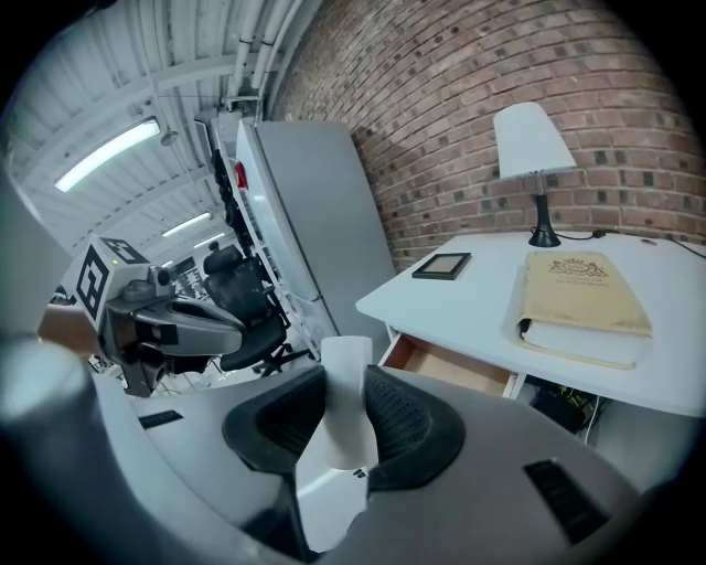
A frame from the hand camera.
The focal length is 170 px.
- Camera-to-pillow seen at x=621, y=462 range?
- I don't see a pillow.
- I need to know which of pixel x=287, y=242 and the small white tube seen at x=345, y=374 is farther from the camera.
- pixel x=287, y=242
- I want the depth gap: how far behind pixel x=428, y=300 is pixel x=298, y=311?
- ~0.830 m
